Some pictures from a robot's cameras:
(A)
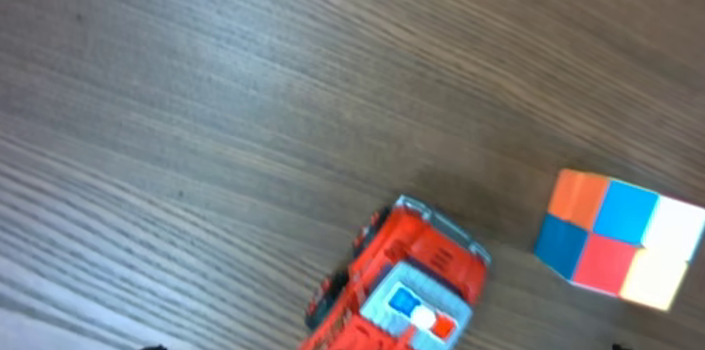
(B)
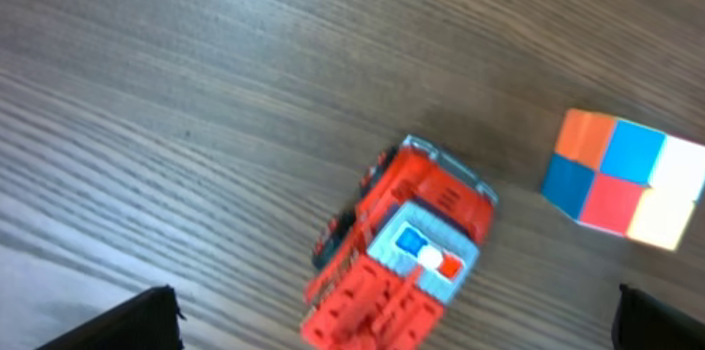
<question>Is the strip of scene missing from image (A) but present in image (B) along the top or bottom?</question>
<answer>bottom</answer>
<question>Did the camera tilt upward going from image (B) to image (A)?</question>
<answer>yes</answer>
